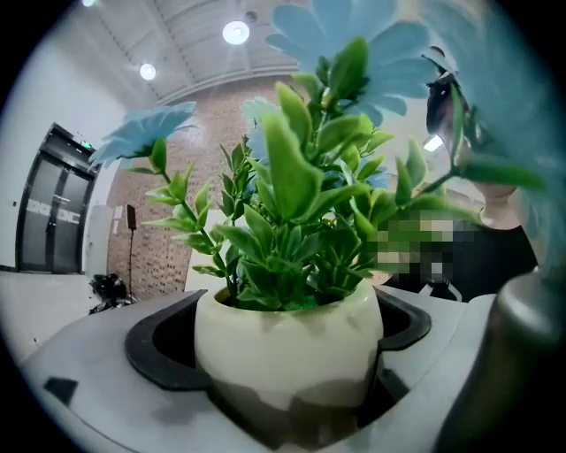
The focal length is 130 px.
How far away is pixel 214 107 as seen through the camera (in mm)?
2178

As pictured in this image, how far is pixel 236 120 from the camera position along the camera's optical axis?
2031 mm

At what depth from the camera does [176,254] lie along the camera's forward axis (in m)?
1.607

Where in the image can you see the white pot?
(287, 349)

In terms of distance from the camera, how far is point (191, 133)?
204.6 cm

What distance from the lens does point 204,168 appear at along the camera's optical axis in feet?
6.055

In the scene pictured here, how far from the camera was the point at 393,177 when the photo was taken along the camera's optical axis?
5.475 feet

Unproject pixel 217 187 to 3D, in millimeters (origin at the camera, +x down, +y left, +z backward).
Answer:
(-542, 1000, -1769)

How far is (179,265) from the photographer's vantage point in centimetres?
157.5

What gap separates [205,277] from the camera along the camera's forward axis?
135.6 centimetres
